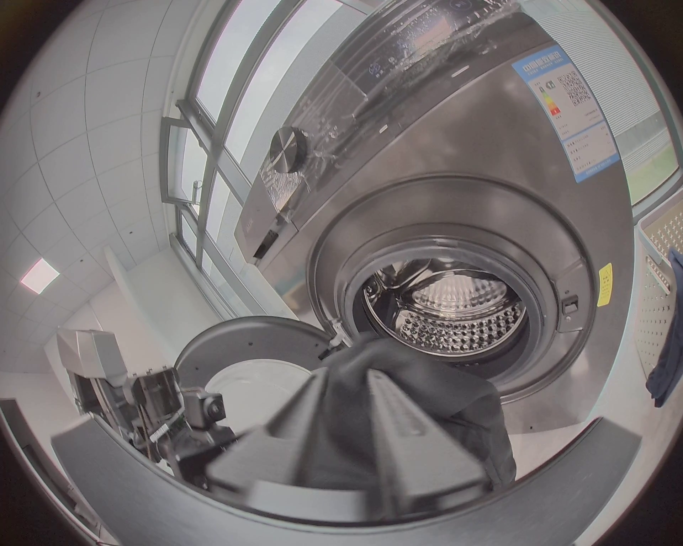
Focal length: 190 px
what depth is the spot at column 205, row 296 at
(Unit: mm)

That's 3093 millimetres.

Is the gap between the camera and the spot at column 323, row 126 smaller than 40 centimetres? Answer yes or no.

yes

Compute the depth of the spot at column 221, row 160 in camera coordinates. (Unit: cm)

Around 123.5 centimetres.

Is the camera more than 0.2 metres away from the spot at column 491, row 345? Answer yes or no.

yes

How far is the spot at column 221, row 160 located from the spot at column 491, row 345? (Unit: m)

I get 1.949 metres.

